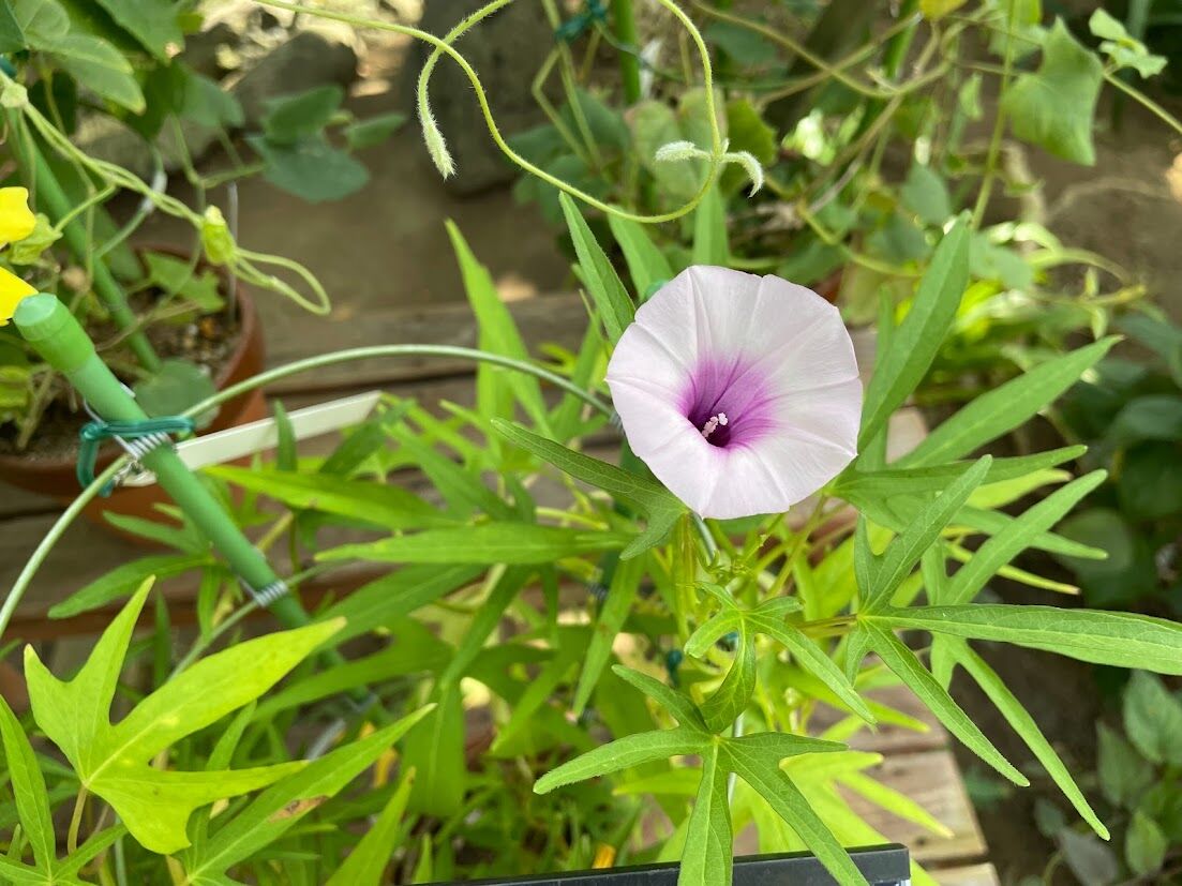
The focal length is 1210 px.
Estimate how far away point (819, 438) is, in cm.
31.7
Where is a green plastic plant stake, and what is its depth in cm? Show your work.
Location: (162, 461)
Edge pixels: (25, 300), (301, 624)
Apparent size = √((301 - 25)² + (624 - 300)²) = 426 px
Real size ≈ 13.8 cm
Depth = focal length · real size / apparent size = 1210 · 13.8 / 426 = 39.2 cm
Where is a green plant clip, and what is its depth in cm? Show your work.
Location: (126, 439)
Edge pixels: (78, 460), (191, 418)
Apparent size = √((191 - 78)² + (460 - 418)²) = 121 px
Real size ≈ 3.9 cm
Depth = focal length · real size / apparent size = 1210 · 3.9 / 121 = 39.0 cm
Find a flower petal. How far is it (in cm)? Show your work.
Location: (745, 381)
Edge pixels: (643, 306), (833, 476)
Apparent size = √((833 - 643)² + (476 - 306)²) = 255 px
Real size ≈ 6.7 cm
Depth = focal length · real size / apparent size = 1210 · 6.7 / 255 = 31.8 cm
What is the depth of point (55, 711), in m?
0.350
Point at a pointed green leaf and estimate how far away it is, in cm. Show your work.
Location: (160, 723)
Edge pixels: (65, 754), (340, 626)
Apparent size = √((340 - 65)² + (754 - 626)²) = 303 px
Real size ≈ 8.8 cm
Depth = focal length · real size / apparent size = 1210 · 8.8 / 303 = 35.1 cm
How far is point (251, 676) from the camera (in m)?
0.354
